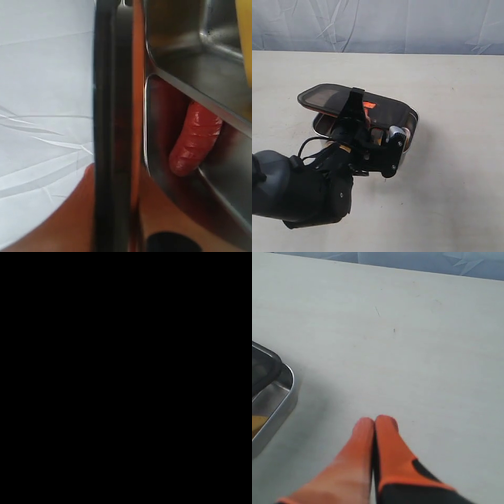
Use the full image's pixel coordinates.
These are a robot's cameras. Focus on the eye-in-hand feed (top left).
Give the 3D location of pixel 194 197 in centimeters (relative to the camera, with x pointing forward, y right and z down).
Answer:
(24.3, 6.2, 6.4)

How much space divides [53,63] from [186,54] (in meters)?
0.40

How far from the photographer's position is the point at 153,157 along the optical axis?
251 mm

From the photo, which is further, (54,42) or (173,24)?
(54,42)

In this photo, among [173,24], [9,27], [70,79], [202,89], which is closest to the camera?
[202,89]

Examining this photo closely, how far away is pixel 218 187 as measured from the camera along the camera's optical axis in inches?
9.38

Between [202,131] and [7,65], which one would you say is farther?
[7,65]

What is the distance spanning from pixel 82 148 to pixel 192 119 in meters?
0.43

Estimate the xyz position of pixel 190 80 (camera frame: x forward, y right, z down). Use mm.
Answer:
(172, 43, -30)

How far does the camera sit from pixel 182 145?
22.4 cm

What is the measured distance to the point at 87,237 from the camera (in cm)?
6.5

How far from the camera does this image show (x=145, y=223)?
0.07 meters

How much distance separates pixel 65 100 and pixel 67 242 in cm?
52.8

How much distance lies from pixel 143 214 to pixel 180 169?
0.17 meters

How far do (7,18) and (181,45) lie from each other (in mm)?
422

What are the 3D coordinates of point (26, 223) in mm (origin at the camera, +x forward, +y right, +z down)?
(593, -225, 221)

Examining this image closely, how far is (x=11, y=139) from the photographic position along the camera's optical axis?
0.55 metres

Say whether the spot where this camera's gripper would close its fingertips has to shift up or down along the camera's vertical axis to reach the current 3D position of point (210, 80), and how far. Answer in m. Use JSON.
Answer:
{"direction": "up", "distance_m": 0.056}

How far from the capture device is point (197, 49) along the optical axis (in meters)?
0.21

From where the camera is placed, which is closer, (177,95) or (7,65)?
(177,95)

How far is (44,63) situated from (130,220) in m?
0.52

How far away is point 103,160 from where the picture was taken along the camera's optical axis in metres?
0.07

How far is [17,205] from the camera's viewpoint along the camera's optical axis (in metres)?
0.58

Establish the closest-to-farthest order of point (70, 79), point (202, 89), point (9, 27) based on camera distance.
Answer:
point (202, 89) < point (9, 27) < point (70, 79)

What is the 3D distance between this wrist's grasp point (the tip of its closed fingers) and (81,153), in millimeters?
498

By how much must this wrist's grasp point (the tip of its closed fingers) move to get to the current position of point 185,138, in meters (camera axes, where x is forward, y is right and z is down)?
(0.095, 0.053, -0.016)

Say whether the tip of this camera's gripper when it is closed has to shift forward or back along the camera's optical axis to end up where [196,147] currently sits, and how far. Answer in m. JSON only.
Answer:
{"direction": "forward", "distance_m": 0.094}
